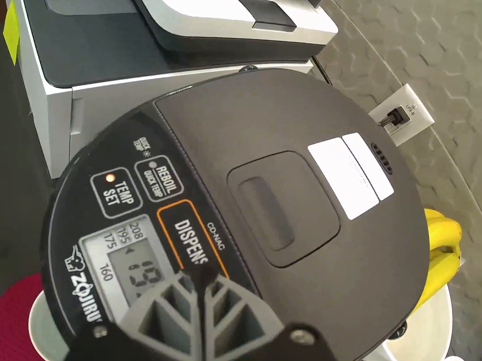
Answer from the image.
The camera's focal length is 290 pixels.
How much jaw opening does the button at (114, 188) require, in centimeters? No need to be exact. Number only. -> 2
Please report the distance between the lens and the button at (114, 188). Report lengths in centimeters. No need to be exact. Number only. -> 13
